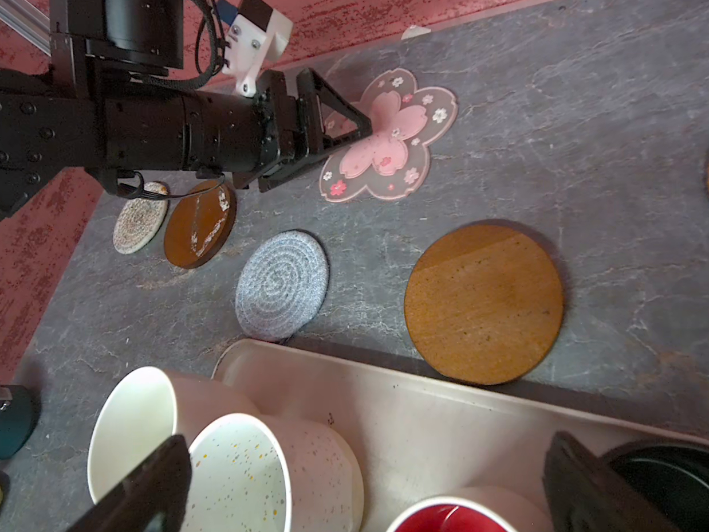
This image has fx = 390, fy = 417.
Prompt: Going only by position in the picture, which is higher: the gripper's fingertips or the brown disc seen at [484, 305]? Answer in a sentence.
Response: In the picture, the brown disc seen at [484, 305] appears higher than the gripper's fingertips.

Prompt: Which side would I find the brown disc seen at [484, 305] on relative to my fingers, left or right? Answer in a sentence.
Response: Relative to the gripper, the brown disc seen at [484, 305] is on the right.

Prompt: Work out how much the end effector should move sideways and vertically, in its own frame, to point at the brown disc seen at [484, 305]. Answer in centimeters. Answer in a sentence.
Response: To center the brown disc seen at [484, 305] on the tool axis, the gripper moves 8.4 centimeters to the right and 7.0 centimeters down.

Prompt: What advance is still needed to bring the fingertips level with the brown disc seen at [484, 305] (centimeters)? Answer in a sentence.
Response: Along where the gripper points, the separation between its tips and the brown disc seen at [484, 305] is 16.2 centimeters.

